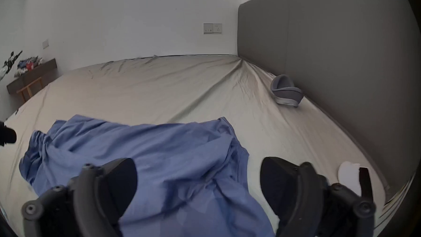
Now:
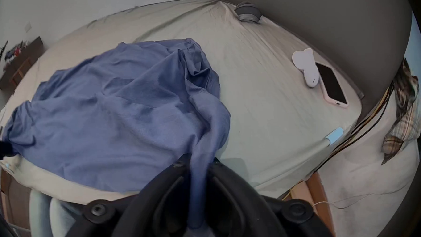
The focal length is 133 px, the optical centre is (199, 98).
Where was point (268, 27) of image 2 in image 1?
[308, 114]
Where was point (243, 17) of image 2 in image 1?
[282, 102]
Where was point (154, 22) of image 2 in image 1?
[177, 95]
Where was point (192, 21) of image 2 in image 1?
[224, 105]
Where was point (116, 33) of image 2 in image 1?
[130, 101]
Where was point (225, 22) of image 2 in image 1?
[264, 109]
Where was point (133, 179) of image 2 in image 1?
out of view
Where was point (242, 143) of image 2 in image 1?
out of view
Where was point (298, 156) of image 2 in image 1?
out of view
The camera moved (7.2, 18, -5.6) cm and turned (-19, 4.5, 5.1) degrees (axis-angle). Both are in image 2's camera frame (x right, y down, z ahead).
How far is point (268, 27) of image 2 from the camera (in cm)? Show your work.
Match in image 1: (308, 114)
Lens distortion: too large to triangulate
Depth by eye ~ 44.4 cm
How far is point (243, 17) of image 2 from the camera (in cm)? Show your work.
Match in image 1: (282, 102)
Lens distortion: too large to triangulate
Depth by eye ~ 46.8 cm
